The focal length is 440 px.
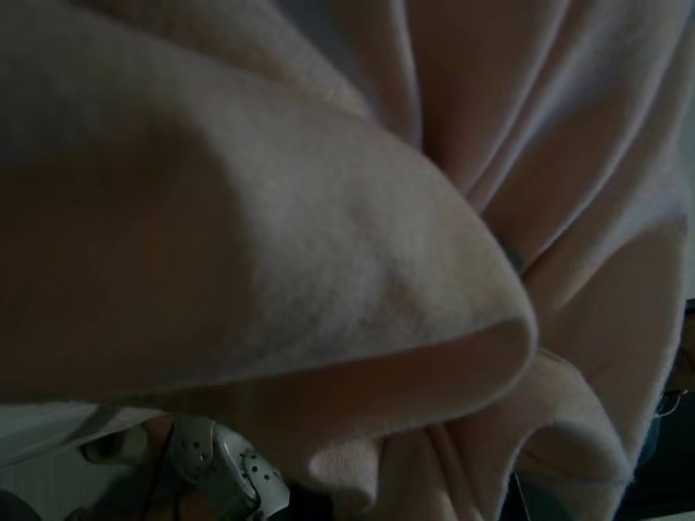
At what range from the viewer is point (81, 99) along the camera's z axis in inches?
2.37

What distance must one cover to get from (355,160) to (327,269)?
0.02m

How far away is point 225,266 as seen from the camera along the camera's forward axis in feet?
0.22

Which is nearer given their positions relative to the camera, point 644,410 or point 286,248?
point 286,248

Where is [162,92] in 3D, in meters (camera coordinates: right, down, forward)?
(-0.027, -0.023, 0.062)

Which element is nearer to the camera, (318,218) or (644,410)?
(318,218)

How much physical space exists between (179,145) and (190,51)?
0.051 ft

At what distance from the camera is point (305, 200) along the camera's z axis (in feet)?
0.24

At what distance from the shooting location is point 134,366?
6.9 cm

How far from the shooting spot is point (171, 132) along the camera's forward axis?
2.43 inches

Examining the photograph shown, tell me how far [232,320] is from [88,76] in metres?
0.04

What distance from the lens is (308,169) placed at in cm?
7.3

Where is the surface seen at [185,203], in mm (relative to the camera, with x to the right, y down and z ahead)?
(-24, -8, 65)

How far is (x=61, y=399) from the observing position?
0.235 feet

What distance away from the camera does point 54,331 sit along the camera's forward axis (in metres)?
0.07

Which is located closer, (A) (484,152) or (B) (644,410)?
(A) (484,152)

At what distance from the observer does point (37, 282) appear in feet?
0.21

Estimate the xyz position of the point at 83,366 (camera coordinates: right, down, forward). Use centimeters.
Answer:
(-4.1, 1.7, 6.8)

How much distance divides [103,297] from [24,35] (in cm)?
3.6

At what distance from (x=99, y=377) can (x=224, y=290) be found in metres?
0.02
